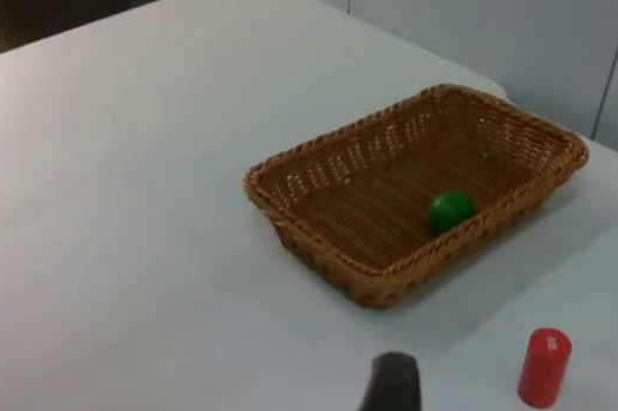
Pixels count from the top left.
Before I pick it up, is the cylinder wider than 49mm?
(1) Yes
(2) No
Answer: 2
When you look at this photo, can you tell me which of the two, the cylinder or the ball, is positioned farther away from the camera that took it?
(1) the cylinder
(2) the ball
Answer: 2
